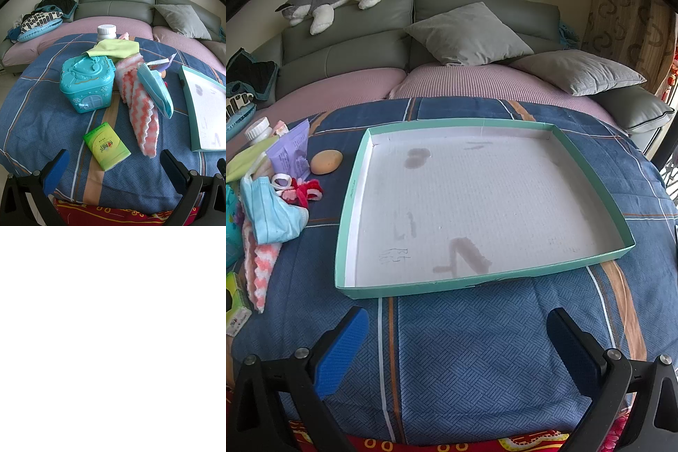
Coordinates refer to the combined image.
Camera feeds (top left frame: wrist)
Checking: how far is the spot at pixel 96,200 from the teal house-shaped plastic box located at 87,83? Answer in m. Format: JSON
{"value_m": 0.186}
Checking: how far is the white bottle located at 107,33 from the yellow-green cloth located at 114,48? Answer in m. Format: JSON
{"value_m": 0.095}
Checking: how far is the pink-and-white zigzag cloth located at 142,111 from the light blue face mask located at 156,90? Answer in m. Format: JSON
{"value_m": 0.038}
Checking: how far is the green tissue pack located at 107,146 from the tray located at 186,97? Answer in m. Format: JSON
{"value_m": 0.218}
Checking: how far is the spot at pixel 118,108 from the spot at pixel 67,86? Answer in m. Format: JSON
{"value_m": 0.109}
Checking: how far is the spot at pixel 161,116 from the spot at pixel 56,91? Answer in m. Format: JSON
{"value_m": 0.255}
